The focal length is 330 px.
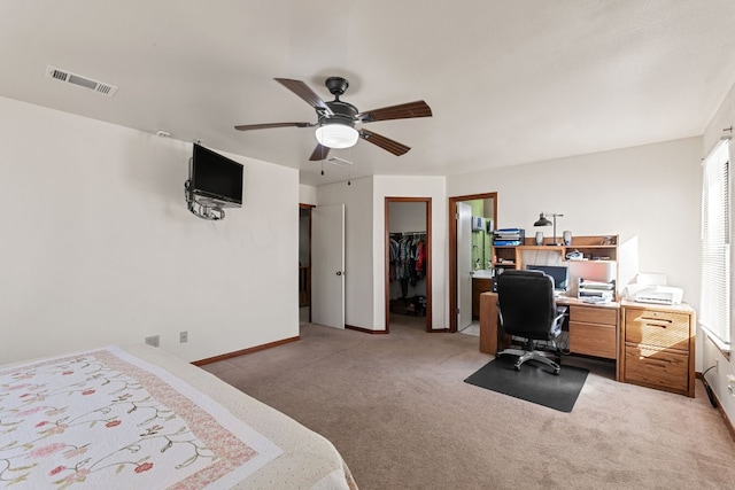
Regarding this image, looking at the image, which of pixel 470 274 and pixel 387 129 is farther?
pixel 470 274

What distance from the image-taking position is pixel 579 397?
2791 millimetres

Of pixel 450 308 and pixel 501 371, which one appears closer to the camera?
pixel 501 371

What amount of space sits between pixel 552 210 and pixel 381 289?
2.49m

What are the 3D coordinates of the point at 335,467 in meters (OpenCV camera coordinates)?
(-0.09, 0.65, 0.96)

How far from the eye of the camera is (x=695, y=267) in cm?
324

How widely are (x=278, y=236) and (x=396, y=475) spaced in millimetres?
3163

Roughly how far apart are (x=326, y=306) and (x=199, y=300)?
85.6 inches

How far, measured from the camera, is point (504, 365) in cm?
353

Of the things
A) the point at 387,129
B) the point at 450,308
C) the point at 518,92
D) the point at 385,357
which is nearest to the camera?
the point at 518,92

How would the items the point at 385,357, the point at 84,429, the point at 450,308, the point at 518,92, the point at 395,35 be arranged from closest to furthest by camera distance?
the point at 84,429
the point at 395,35
the point at 518,92
the point at 385,357
the point at 450,308

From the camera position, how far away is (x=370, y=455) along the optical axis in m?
2.03

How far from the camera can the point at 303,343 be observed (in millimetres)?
4363

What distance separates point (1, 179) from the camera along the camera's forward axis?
2.42 metres

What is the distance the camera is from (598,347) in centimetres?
324

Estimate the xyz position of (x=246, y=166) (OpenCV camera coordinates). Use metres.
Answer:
(-1.47, -0.95, 3.98)

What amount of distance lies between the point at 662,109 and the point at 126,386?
4007mm

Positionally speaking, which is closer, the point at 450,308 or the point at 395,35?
the point at 395,35

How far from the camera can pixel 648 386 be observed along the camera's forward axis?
2.96 meters

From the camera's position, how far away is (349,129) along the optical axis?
206 cm

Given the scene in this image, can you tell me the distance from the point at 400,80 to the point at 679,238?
131 inches

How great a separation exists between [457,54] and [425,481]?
2.41 meters

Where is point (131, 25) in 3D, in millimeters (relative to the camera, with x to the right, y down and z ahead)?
(-1199, -1114, 1668)
